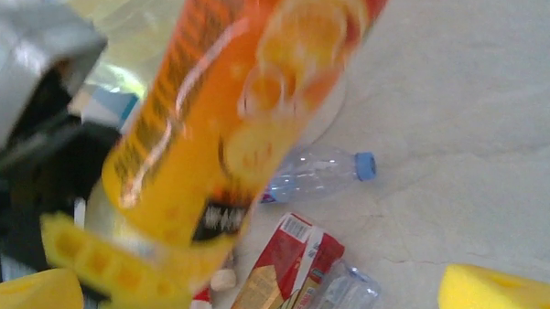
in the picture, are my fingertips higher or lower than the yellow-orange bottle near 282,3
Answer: Lower
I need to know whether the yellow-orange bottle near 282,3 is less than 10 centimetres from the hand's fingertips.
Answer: Yes
